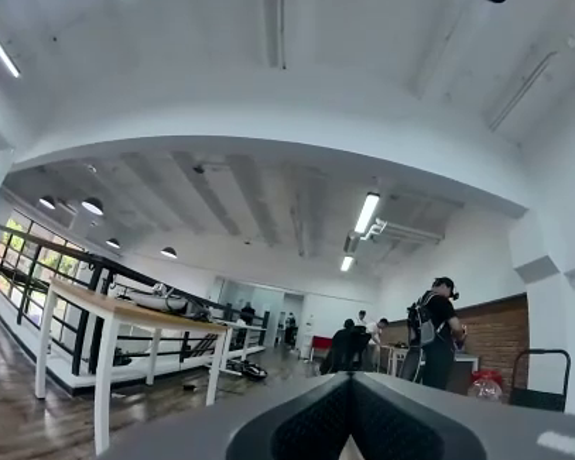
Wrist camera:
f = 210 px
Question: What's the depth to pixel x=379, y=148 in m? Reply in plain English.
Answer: Pixel x=379, y=148 lies at roughly 6.6 m from the camera.

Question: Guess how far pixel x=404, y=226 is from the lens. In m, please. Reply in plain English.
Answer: As far as I can tell, pixel x=404, y=226 is 14.0 m from the camera.

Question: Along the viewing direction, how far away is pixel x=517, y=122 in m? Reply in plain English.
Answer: Pixel x=517, y=122 lies at roughly 5.5 m from the camera.

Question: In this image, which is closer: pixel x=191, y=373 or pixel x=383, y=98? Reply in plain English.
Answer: Between pixel x=383, y=98 and pixel x=191, y=373, the nearer to the camera turns out to be pixel x=383, y=98.

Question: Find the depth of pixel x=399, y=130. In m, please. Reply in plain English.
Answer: As far as I can tell, pixel x=399, y=130 is 6.8 m from the camera.

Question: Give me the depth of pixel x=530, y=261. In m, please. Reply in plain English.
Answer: The z-distance from the camera to pixel x=530, y=261 is 4.4 m.

